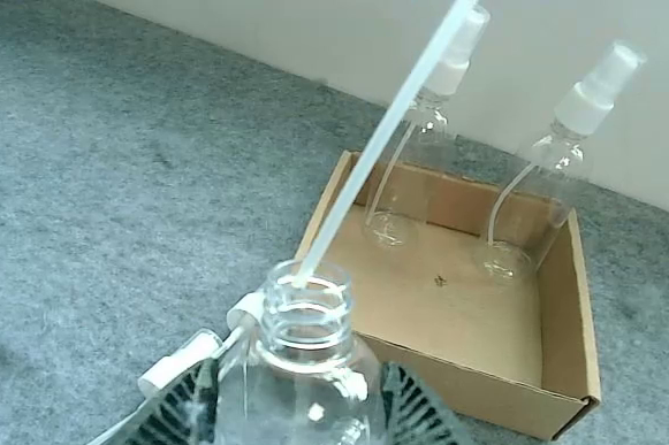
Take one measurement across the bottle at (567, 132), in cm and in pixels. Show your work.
Real size: about 14.6 cm
Endpoints: (497, 276), (610, 46)
Size in the image = sqrt((610 - 497)^2 + (276 - 46)^2) = 256 px
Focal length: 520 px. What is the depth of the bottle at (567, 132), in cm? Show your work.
Depth = focal length * real size / size in the image = 520 * 14.6 / 256 = 29.7 cm
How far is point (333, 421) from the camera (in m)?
0.11
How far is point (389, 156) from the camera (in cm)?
32.4
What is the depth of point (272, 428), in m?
0.11
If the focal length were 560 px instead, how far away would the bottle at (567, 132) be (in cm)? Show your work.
Depth = focal length * real size / size in the image = 560 * 14.6 / 256 = 31.9 cm
